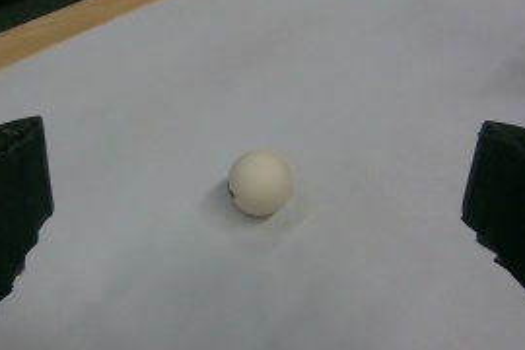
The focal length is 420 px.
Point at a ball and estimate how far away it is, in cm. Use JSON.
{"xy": [259, 183], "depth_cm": 24.7}
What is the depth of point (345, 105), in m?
0.343
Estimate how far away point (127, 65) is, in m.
0.387
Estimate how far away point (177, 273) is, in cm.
24.1
